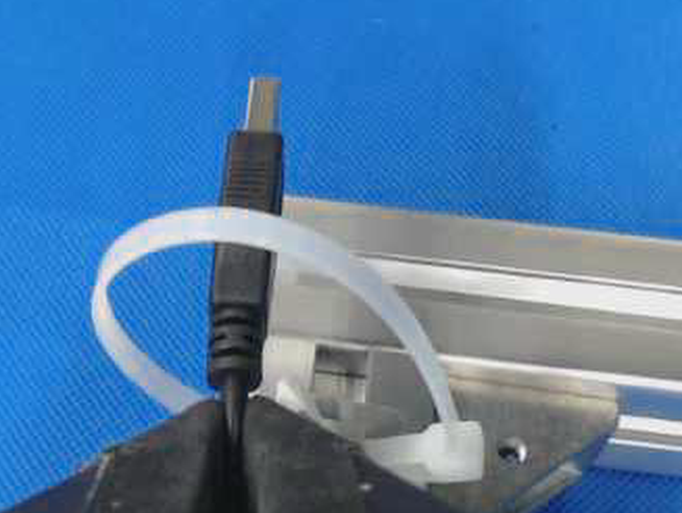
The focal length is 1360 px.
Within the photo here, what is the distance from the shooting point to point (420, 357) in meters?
0.16

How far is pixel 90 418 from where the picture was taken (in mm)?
218

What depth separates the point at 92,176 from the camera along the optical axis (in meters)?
0.24

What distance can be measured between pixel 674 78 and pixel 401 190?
6.0 cm

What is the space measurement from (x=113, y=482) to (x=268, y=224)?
0.04 m

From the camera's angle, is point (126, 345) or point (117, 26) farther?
point (117, 26)

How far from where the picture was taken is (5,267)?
0.23 meters

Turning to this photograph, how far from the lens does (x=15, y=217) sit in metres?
0.24

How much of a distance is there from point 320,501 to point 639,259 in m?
0.11

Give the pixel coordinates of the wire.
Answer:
(242, 282)

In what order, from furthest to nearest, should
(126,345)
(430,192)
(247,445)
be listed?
(430,192)
(126,345)
(247,445)

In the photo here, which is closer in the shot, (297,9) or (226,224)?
(226,224)

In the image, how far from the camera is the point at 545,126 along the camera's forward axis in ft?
0.85

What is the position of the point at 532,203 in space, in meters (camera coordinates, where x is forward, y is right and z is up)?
(0.249, 0.034, 0.009)

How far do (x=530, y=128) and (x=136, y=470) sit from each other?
0.15 m

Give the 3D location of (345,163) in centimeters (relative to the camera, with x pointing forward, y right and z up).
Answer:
(25.1, 0.1, 1.7)

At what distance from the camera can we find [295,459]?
0.12m

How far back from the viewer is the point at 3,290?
0.23 m
